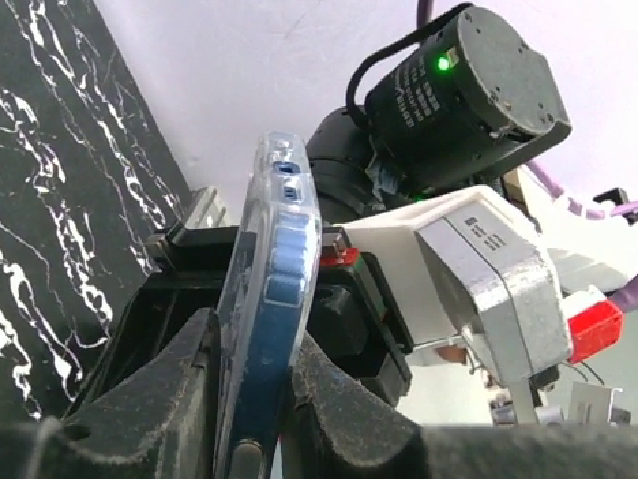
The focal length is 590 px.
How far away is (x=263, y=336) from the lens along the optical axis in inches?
3.98

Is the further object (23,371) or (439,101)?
(23,371)

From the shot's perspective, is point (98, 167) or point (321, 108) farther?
point (321, 108)

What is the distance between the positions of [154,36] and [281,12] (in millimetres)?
151

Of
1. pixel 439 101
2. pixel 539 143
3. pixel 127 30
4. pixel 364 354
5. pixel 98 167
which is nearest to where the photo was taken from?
pixel 364 354

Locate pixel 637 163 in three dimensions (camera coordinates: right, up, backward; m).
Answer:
(0.369, 0.089, -0.729)

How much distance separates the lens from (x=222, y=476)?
0.347ft

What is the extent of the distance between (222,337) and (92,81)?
1.743ft

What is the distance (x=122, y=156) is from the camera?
0.592 m

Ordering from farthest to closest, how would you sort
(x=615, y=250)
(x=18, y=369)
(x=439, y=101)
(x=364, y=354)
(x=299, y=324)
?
(x=615, y=250)
(x=18, y=369)
(x=439, y=101)
(x=364, y=354)
(x=299, y=324)

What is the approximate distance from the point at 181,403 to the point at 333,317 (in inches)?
4.15

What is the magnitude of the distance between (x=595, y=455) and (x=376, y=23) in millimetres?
679

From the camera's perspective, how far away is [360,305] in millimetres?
197

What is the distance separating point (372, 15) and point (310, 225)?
24.10 inches

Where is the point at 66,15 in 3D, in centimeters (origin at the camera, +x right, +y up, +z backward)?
(-25.1, 22.2, -56.3)

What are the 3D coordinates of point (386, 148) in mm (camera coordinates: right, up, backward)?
(28, 38, -254)

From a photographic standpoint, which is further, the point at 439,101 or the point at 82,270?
the point at 82,270

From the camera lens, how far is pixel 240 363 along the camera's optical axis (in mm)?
104

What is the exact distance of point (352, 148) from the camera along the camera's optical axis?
10.49 inches

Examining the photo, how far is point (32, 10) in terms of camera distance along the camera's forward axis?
20.12 inches

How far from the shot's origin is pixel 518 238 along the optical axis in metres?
0.171

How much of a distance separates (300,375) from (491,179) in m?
0.195

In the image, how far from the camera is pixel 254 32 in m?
0.673
